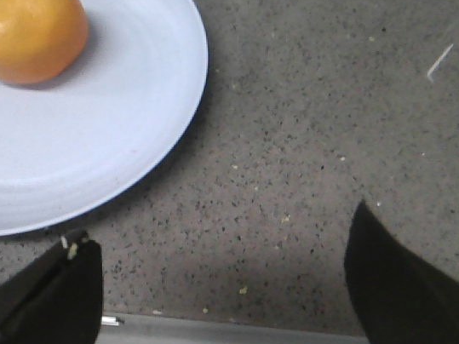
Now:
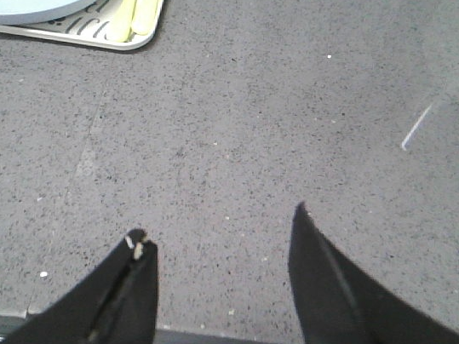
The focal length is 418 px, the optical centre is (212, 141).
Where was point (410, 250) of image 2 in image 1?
out of view
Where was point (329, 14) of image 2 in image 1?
out of view
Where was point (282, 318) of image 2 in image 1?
[310, 297]
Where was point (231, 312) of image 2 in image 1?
[242, 291]
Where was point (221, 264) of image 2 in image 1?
[229, 227]
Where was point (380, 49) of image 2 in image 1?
out of view
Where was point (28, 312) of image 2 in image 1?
out of view
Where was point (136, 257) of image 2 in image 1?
on the gripper
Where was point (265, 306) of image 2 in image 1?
[288, 281]
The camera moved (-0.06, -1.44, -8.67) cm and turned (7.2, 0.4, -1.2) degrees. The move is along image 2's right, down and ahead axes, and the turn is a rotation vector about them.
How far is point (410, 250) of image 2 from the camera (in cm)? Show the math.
In image 1: out of view, so can't triangulate
Depth ≈ 33.9 cm
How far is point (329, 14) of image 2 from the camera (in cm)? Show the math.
In image 1: out of view, so can't triangulate
Depth ≈ 50.6 cm
